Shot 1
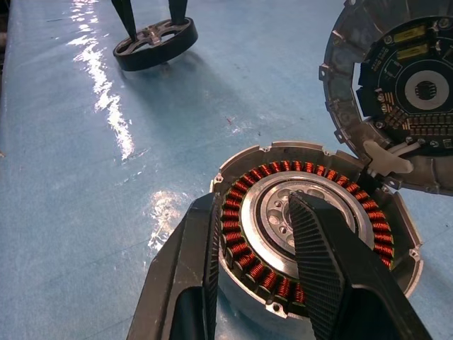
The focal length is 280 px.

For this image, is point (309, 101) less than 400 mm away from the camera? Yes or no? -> Yes
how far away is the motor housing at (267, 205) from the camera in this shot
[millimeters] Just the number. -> 134
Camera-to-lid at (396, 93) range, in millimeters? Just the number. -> 119
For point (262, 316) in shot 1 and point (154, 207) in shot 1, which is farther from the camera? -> point (154, 207) in shot 1
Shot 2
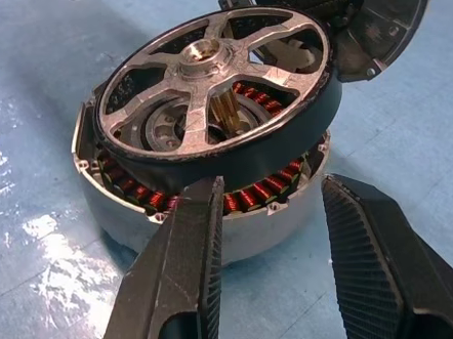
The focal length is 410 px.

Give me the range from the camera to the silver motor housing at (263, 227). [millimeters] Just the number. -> 128
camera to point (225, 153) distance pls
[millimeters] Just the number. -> 104
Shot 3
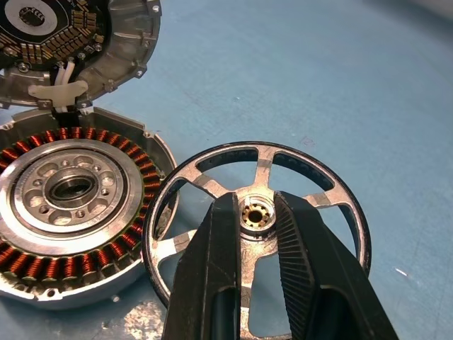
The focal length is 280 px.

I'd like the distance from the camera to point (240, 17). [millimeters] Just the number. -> 370
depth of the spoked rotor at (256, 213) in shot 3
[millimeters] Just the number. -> 99
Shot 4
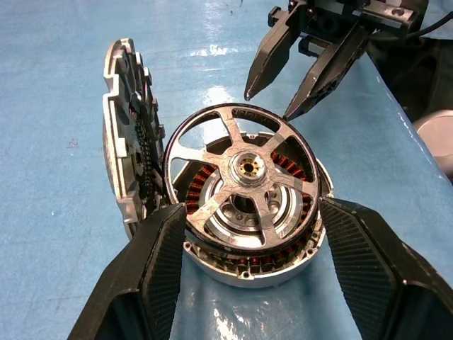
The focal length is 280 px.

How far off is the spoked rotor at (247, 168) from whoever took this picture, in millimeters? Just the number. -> 142
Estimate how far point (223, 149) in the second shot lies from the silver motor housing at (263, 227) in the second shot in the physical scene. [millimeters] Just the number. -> 35
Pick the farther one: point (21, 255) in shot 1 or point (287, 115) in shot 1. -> point (287, 115) in shot 1
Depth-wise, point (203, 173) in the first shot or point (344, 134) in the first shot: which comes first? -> point (344, 134) in the first shot
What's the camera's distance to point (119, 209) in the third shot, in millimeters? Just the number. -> 135
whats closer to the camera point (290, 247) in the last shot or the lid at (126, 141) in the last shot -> lid at (126, 141) in the last shot
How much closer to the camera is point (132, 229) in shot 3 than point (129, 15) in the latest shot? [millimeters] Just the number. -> 209
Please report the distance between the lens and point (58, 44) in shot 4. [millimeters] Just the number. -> 318
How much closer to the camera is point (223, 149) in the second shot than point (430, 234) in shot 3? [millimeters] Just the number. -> 112
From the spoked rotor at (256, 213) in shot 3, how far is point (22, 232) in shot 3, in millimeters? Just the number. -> 103
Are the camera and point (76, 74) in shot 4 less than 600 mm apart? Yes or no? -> Yes
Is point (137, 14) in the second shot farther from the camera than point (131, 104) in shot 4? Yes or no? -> Yes
